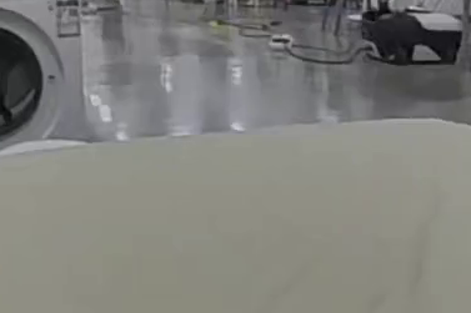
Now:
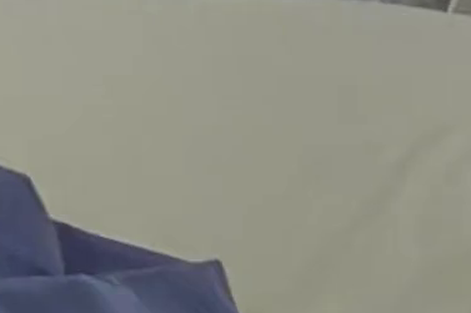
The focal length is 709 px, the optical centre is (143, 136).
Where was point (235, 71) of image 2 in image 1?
[138, 225]
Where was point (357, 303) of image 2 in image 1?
out of view
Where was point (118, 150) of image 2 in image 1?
out of view
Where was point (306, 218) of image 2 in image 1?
out of view
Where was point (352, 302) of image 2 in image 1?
out of view
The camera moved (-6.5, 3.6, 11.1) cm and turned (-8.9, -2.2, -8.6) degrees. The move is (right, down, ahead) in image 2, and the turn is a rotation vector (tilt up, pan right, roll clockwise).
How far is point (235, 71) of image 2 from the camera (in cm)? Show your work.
Same point in image 1: (138, 225)
Lens distortion: small
Corrected for the turn = (138, 225) rotated by (8.9, 2.2, 8.6) degrees = (160, 115)
Parallax in x = 160 - 235 = -75 px
Pixels from centre = 160 - 143 = 17 px
Depth = (focal length · move right - pixels from centre · move ahead) / parallax = (709 · (-6.5) - 17 · 11.1) / (-75) = (-4608.5 - 188.7) / (-75) = -4797.2 / (-75) = 64.0 cm
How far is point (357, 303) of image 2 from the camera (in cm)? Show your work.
Same point in image 1: out of view, so can't triangulate
Estimated depth ≈ 33.9 cm
